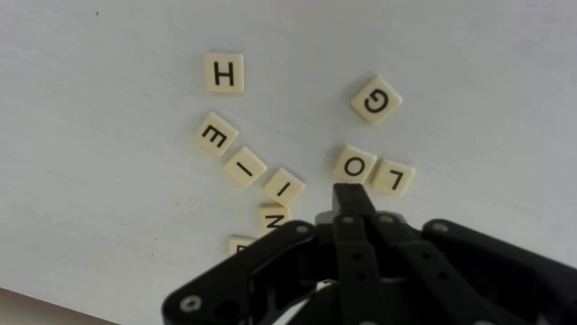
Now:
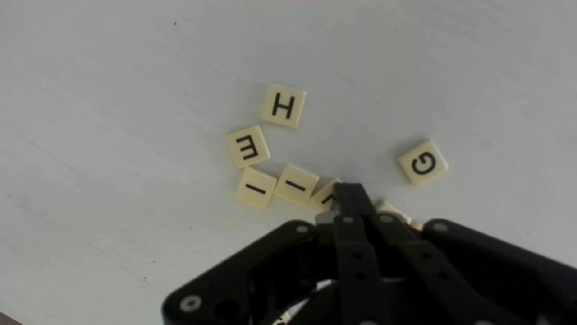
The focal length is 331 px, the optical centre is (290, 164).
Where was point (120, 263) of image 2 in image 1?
[126, 245]
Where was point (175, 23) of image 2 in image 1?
[97, 14]
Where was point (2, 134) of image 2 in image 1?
out of view
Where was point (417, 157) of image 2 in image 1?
[368, 96]
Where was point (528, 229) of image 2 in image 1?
[495, 144]
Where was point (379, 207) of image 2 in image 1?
[343, 152]
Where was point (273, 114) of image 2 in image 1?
[217, 84]
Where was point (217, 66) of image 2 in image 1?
[151, 48]
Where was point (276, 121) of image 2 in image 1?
[222, 90]
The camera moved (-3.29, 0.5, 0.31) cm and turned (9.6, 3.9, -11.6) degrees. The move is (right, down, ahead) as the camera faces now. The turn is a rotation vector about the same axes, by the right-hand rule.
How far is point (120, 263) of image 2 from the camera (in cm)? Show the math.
In image 1: (126, 245)
Lens distortion: small
Without the rotation = (126, 245) rotated by (-9.6, -3.9, 11.6) degrees = (68, 270)
Disparity in x = 68 - 120 = -52 px
Pixels from centre = 68 - 290 = -222 px
Depth = (focal length × move right - pixels from centre × move ahead) / disparity = (331 × (-3.29) - (-222) × 0.31) / (-52) = (-1088.99 - (-68.82)) / (-52) = -1020.17 / (-52) = 19.6 cm
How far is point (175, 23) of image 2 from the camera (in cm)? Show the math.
In image 1: (97, 14)
Lens distortion: small
Without the rotation = (97, 14) rotated by (-9.6, -3.9, 11.6) degrees = (109, 36)
Disparity in x = 109 - 175 = -66 px
Pixels from centre = 109 - 290 = -181 px
Depth = (focal length × move right - pixels from centre × move ahead) / disparity = (331 × (-3.29) - (-181) × 0.31) / (-66) = (-1088.99 - (-56.11)) / (-66) = -1032.88 / (-66) = 15.6 cm
